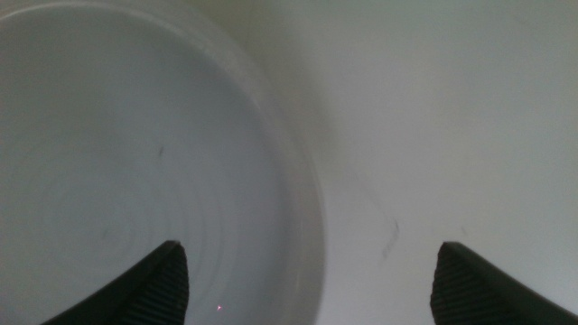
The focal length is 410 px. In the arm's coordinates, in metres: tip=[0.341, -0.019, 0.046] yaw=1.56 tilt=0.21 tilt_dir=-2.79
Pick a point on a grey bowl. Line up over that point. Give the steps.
Grey bowl: at (118, 162)
Where the gripper would land: (311, 233)
Error right in the image ≈ -0.074 m
Error up in the image ≈ 0.026 m
Image right, in the arm's axes = (cos(yaw), sin(yaw)) = (cos(1.56), sin(1.56)) = (0.011, 1.000)
Image up, in the arm's axes = (-sin(yaw), cos(yaw)) = (-1.000, 0.011)
Move = error right × image right + error up × image up = -0.074 × (0.011, 1.000) + 0.026 × (-1.000, 0.011) = (-0.027, -0.074) m
Goal = tip + move = (0.341, -0.019) + (-0.027, -0.074) = (0.314, -0.093) m
Length of the move = √((-0.027)² + (-0.074)²) = 0.079 m
Lined up before moving (within 0.02 m)? 0.079 ≥ 0.02, so no
